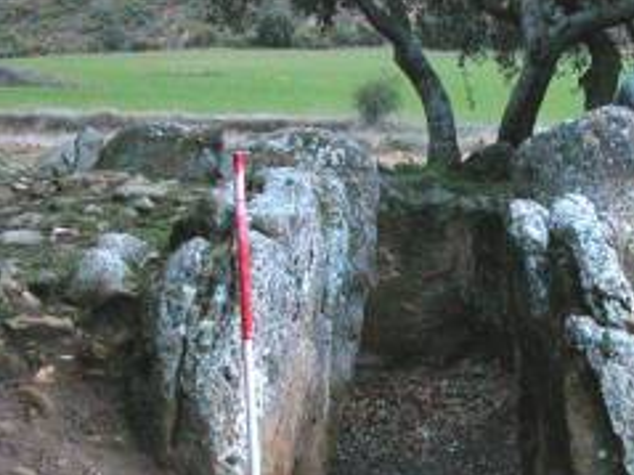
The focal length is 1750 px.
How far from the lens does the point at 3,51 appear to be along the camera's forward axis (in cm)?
6553

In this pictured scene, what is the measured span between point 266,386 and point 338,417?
2306mm

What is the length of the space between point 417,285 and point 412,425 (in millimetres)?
1670

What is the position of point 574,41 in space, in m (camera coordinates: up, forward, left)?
(2.58, 22.98, -3.38)

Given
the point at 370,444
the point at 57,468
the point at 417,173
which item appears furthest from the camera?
the point at 417,173

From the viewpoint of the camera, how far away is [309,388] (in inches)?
484

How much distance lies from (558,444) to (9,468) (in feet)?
13.2

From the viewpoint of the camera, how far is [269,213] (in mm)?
11908

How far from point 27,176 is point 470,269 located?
13.8 ft

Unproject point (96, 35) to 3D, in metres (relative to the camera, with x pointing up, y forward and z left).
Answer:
(7.73, 69.06, 8.41)

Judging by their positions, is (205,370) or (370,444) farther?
(370,444)

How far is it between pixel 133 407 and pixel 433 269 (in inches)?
244

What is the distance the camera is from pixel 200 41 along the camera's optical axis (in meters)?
66.8

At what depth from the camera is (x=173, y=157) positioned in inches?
704

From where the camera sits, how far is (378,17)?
2329 cm

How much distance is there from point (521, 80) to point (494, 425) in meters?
7.81

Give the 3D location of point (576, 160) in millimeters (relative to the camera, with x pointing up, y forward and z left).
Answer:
(712, 16052, -2389)

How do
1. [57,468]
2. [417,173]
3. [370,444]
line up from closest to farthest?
[57,468], [370,444], [417,173]

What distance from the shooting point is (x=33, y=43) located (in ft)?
223

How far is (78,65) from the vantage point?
5637 centimetres

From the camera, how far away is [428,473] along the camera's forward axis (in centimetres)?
1476
